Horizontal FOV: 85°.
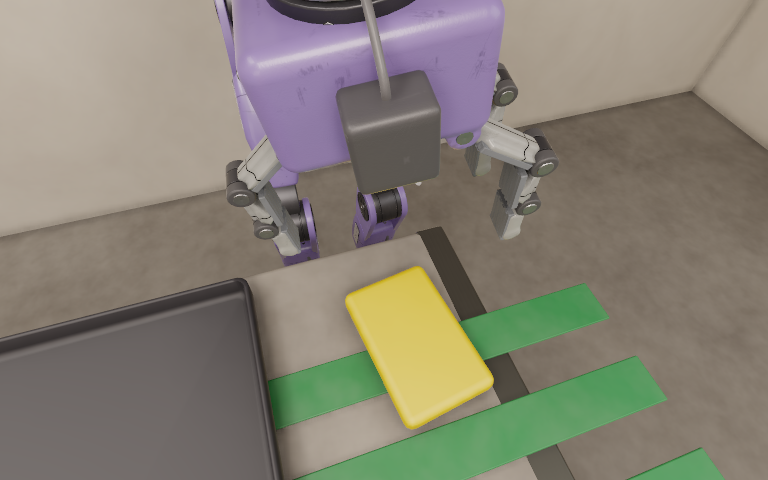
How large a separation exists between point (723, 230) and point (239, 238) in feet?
5.66

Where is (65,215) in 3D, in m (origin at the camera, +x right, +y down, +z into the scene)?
(-1.099, -0.085, 1.445)

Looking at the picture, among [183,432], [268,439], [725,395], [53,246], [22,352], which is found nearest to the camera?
[268,439]

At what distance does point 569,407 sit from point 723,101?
7.228 ft

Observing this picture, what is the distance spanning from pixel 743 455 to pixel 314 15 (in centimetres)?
146.7

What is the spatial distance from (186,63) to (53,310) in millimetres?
843

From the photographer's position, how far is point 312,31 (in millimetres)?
131

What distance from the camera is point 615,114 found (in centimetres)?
190.8

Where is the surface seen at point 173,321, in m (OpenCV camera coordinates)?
(-0.207, 0.080, 0.412)

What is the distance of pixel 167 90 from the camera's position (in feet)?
4.02

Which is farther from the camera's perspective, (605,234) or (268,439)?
(605,234)

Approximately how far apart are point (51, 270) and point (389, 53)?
1.63 m

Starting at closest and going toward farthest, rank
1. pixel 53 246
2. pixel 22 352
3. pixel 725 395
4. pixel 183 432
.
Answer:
pixel 183 432, pixel 22 352, pixel 725 395, pixel 53 246

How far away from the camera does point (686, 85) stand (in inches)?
78.40

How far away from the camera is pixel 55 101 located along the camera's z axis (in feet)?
3.78

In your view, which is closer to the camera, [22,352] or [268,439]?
[268,439]

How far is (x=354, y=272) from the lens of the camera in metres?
0.46

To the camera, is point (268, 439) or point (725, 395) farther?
point (725, 395)

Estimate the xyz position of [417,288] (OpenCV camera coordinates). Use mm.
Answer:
(34, 49, 421)

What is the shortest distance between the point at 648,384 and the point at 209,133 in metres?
1.37

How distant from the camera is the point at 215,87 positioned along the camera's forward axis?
1.26m

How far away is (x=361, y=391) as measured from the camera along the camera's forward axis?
1.238ft

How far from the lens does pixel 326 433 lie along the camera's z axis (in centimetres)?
35.9
